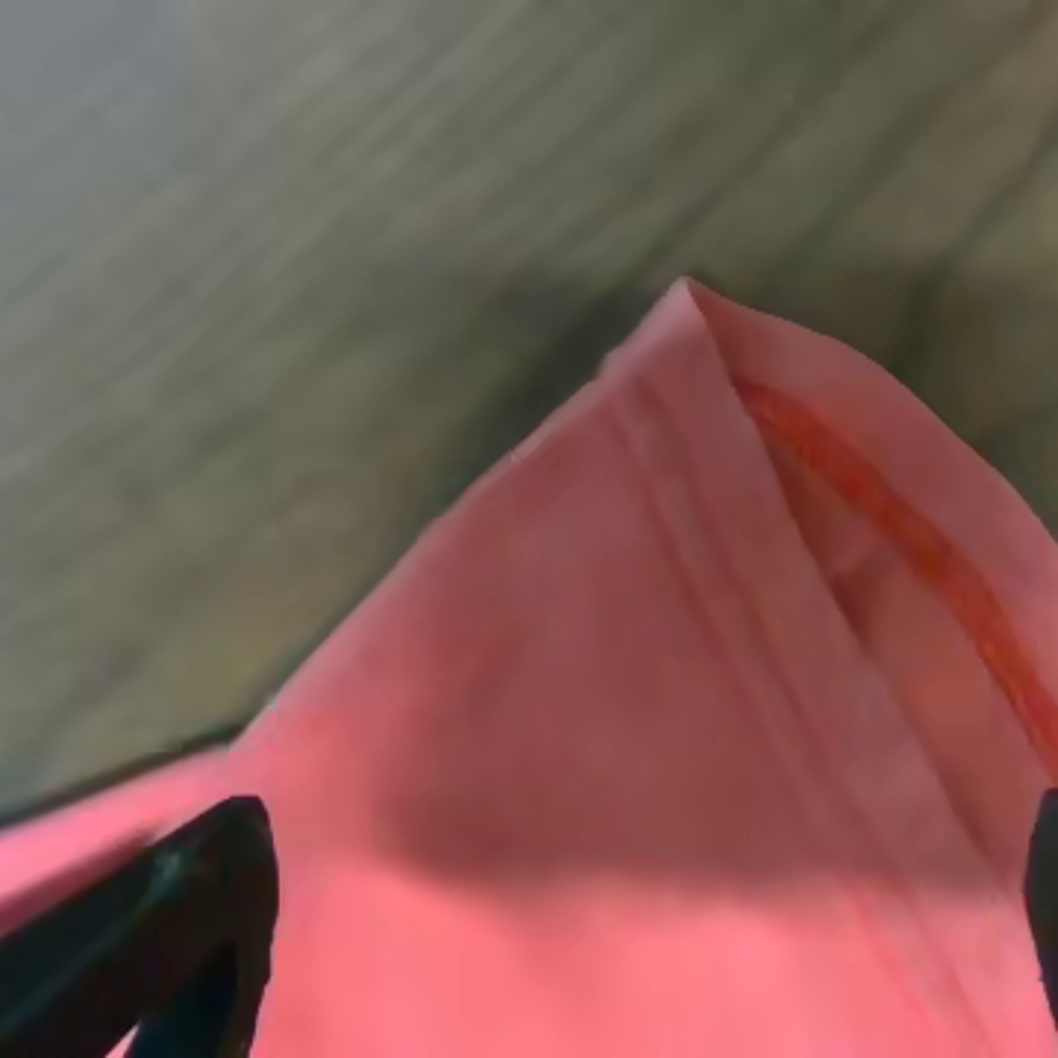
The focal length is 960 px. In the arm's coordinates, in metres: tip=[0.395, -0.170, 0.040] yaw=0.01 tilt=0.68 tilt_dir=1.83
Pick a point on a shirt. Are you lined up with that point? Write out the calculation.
Shirt: at (683, 677)
Where the gripper would land if it went straight down: (705, 832)
Offset right in the picture ≈ -0.004 m
Offset up in the picture ≈ 0.023 m
Picture right, in the arm's axes = (cos(yaw), sin(yaw)) = (cos(0.01), sin(0.01)) = (1.000, 0.010)
Picture up, in the arm's axes = (-sin(yaw), cos(yaw)) = (-0.010, 1.000)
Move = offset right × picture right + offset up × picture up = -0.004 × (1.000, 0.010) + 0.023 × (-0.010, 1.000) = (-0.004, 0.023) m
Goal = tip + move = (0.395, -0.170) + (-0.004, 0.023) = (0.391, -0.147) m
Length of the move = √((-0.004)² + 0.023²) = 0.023 m
Lined up (within 0.02 m)? 0.023 ≥ 0.02, so no
